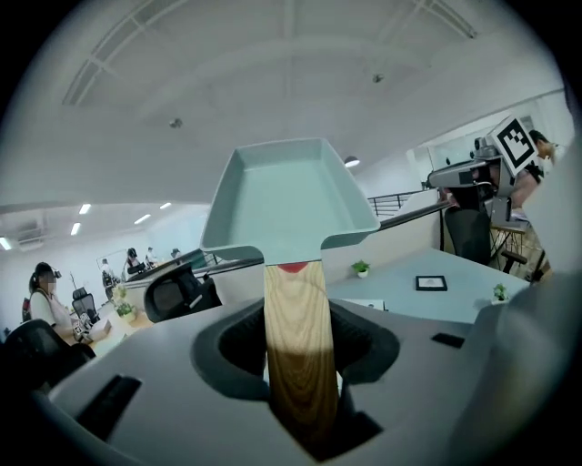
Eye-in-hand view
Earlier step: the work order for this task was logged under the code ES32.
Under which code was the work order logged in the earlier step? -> ES32
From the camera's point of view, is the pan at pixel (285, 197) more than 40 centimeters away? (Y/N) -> N
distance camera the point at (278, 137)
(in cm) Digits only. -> 349.1
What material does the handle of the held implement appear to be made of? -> The handle appears to be made of wood with a visible grain.
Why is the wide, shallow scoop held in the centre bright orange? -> It is not orange; it is pale blue-green.
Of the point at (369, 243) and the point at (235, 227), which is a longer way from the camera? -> point at (369, 243)
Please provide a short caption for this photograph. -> Gripper holding a dustpan-like scoop in an office
